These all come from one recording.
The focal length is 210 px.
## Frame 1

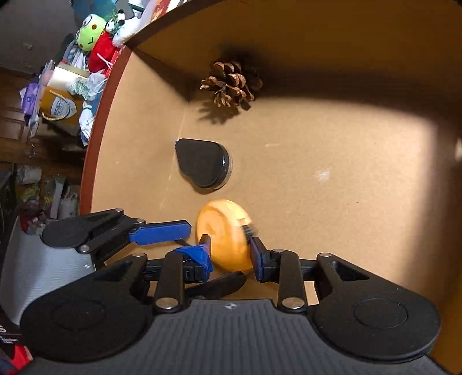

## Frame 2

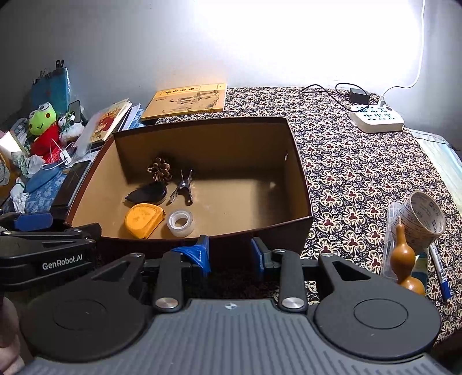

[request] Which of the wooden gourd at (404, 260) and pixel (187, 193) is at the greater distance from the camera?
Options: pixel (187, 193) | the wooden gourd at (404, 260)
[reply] pixel (187, 193)
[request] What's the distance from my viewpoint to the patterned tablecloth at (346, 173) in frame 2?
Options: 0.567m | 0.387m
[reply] 0.387m
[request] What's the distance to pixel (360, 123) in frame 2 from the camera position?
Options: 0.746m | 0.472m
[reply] 0.472m
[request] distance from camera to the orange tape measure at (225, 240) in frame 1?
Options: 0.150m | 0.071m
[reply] 0.150m
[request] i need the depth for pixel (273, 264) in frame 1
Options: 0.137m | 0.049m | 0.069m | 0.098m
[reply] 0.098m
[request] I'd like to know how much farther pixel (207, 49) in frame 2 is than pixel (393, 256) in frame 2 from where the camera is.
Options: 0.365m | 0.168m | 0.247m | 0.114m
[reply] 0.365m
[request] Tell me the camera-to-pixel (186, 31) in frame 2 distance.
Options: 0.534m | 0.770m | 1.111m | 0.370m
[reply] 0.534m
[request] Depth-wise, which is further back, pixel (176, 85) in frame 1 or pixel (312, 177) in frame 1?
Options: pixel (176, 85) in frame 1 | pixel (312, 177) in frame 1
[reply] pixel (176, 85) in frame 1
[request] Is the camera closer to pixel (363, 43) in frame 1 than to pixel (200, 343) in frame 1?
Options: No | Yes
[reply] No
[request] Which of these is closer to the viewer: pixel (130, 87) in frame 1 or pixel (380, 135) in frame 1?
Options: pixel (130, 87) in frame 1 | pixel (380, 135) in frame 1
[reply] pixel (380, 135) in frame 1
